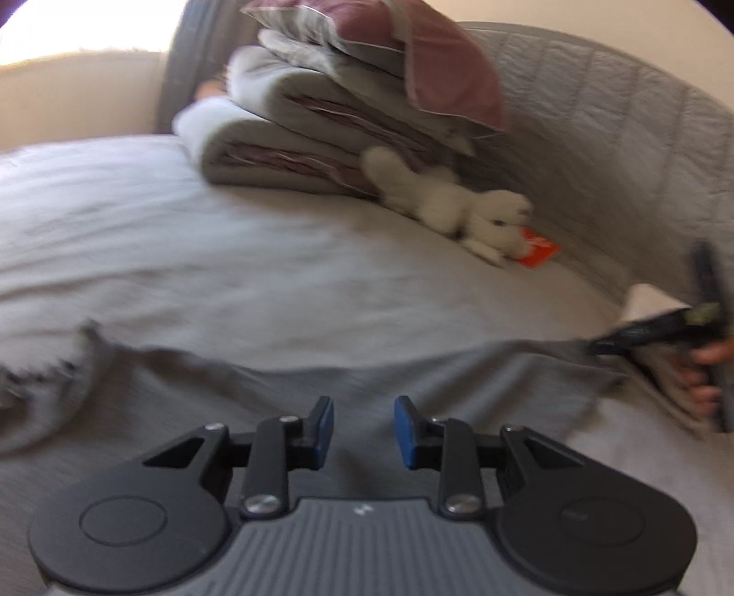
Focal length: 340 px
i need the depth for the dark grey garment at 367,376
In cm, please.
That's 23 cm.
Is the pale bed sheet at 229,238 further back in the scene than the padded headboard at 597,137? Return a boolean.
False
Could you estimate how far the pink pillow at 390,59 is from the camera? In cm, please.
Close to 43 cm.
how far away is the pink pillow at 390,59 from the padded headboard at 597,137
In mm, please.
I'd say 544 mm.
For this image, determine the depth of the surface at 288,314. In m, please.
The depth is 0.27 m.
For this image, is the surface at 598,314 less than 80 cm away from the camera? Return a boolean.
True
